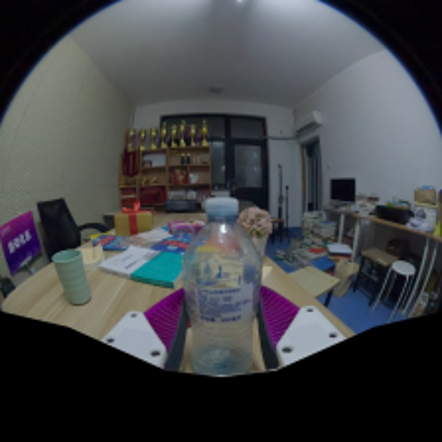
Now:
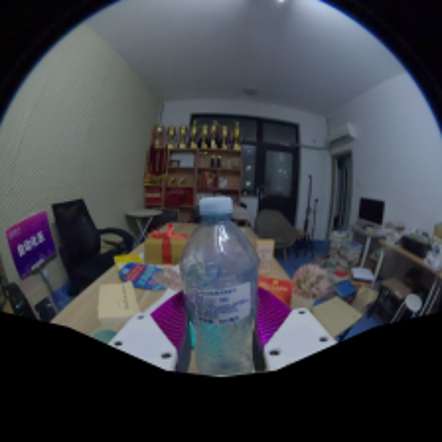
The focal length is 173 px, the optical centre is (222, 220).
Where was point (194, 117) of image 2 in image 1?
[164, 119]
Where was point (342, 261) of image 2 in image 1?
[316, 239]
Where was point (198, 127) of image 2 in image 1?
[167, 127]
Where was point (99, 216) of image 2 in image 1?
[79, 216]
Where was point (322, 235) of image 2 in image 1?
[297, 221]
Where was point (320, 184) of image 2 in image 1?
[290, 173]
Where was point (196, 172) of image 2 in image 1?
[167, 171]
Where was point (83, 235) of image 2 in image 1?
[65, 232]
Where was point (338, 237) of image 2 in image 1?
[310, 217]
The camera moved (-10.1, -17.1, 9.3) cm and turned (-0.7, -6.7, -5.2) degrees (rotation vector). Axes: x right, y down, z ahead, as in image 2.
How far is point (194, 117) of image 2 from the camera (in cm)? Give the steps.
Same point in image 1: (164, 119)
Lens distortion: too large to triangulate
Depth ≈ 312.0 cm
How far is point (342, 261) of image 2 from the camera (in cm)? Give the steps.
Same point in image 1: (316, 239)
Lens distortion: too large to triangulate
Depth ≈ 179.1 cm
